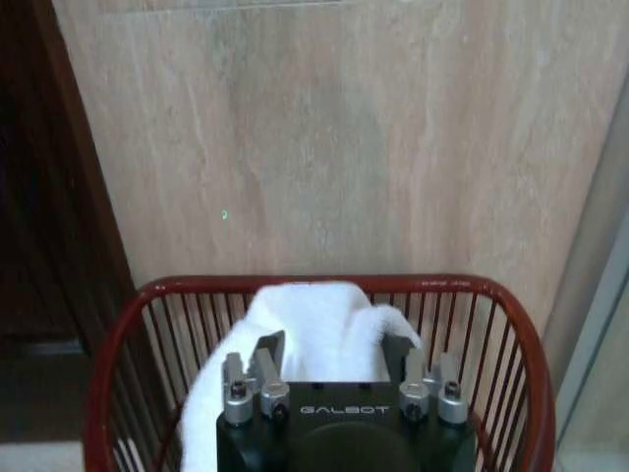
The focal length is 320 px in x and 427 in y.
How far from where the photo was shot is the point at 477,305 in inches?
14.17

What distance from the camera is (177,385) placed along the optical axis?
16.56 inches

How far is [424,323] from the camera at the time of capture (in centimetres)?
35.7

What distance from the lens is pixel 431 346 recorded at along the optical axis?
363mm

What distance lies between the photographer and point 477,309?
362 mm

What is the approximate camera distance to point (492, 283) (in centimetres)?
33.6

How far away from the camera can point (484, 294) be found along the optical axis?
1.120 feet
